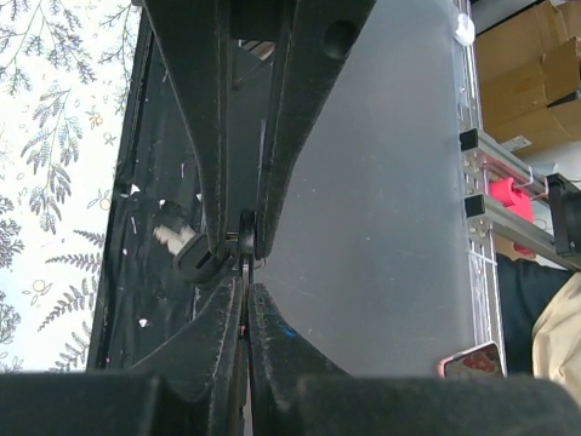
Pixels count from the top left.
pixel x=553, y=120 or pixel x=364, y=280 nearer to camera pixel x=364, y=280
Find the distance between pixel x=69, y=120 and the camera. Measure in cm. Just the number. 32.4
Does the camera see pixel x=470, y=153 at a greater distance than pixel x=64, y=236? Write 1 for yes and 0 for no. 1
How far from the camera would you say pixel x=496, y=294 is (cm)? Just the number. 71.5
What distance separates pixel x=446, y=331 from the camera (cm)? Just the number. 60.2
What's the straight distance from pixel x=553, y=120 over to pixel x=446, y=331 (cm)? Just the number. 158.4
